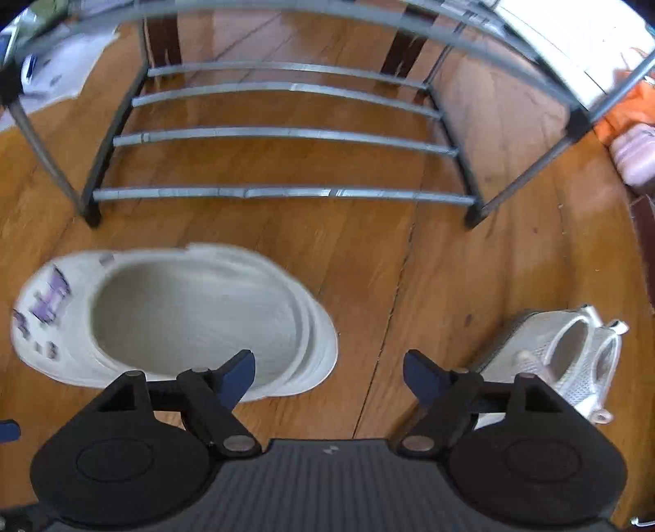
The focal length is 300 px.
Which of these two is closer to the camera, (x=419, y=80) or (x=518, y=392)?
(x=518, y=392)

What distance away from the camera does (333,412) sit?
21.8 cm

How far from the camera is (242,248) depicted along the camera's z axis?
24.7cm

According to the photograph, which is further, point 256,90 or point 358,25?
point 358,25

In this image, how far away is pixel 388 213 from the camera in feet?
0.93

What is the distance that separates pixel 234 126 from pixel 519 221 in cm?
35.0

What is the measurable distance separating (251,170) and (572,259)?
42.6cm

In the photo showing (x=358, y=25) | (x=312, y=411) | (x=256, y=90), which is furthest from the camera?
(x=358, y=25)

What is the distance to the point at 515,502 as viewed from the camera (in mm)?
32

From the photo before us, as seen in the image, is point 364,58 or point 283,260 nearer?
point 283,260

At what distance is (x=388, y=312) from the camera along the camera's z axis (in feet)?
0.82

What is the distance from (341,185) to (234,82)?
200 mm

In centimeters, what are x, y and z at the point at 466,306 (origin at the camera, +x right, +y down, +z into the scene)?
(13.1, 2.7, 26.8)

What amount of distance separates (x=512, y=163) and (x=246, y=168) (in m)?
0.35

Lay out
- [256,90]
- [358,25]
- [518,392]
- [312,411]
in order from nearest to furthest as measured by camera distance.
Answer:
1. [518,392]
2. [312,411]
3. [256,90]
4. [358,25]

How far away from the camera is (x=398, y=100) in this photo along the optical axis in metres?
0.34

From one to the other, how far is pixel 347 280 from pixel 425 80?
0.34m

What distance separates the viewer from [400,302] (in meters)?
0.26

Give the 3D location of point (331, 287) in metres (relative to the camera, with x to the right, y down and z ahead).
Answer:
(0.003, 0.008, 0.249)

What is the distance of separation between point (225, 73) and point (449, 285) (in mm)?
365

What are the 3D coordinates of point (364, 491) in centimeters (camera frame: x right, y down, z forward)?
(0.6, 3.6, 4.2)

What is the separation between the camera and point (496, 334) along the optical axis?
26.5 centimetres

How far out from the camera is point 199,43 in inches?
12.97
